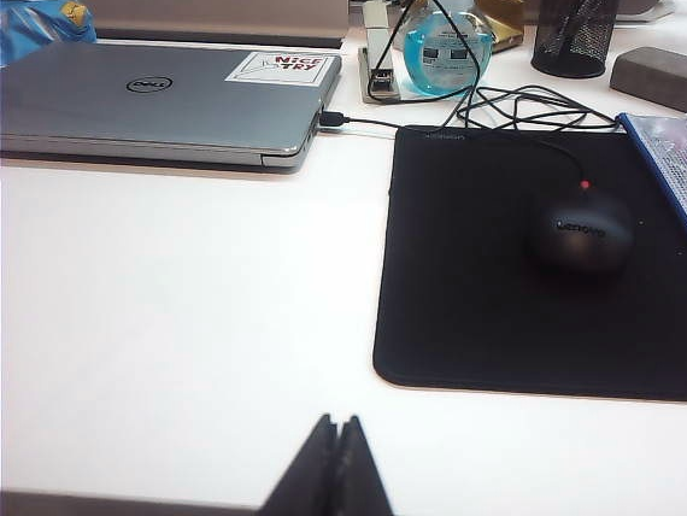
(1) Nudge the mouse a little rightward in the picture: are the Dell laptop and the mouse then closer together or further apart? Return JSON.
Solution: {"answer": "further apart"}
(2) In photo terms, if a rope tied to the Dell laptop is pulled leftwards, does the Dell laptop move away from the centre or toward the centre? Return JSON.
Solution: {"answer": "away from the centre"}
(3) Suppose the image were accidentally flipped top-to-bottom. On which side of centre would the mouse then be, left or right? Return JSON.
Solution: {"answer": "right"}
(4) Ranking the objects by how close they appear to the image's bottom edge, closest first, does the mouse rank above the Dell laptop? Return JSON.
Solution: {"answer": "yes"}
